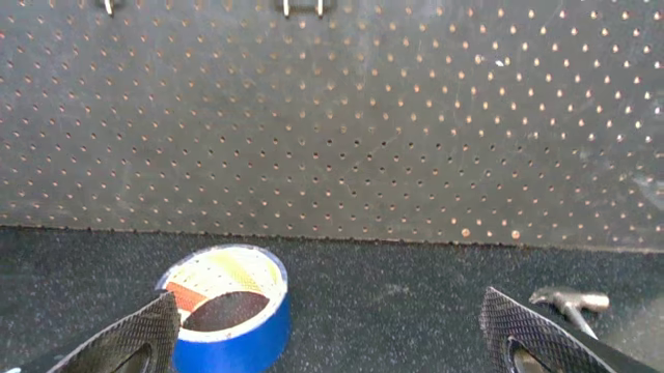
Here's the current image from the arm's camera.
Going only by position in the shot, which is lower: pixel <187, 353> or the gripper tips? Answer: Pixel <187, 353>
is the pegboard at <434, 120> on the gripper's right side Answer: Yes
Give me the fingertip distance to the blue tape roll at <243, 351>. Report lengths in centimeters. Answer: Approximately 14.8 centimeters
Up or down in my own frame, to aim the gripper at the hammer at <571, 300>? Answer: Down
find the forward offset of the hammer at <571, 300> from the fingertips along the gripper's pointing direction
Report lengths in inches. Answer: Approximately 5.0 inches
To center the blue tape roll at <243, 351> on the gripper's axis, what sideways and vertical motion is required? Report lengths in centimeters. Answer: 5.7 centimeters to the left / 11.9 centimeters down
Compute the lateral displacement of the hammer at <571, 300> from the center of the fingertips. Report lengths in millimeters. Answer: 192 millimeters to the right
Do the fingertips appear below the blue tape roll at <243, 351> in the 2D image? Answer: No
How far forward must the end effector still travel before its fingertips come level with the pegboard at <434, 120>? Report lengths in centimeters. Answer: Approximately 23.7 centimeters
